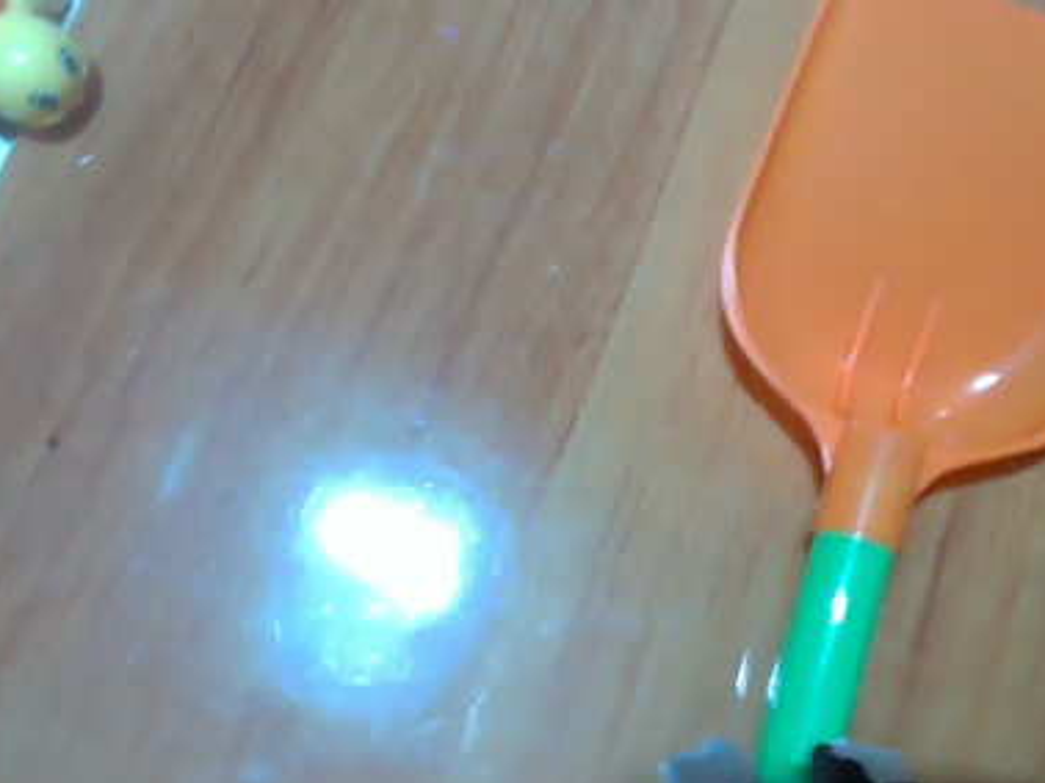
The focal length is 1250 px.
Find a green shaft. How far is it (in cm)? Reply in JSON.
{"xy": [819, 673], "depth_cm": 28.7}
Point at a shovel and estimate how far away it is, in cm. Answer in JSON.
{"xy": [944, 244], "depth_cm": 31.7}
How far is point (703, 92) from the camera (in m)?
0.341
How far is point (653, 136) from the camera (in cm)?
33.9
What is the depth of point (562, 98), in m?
0.340
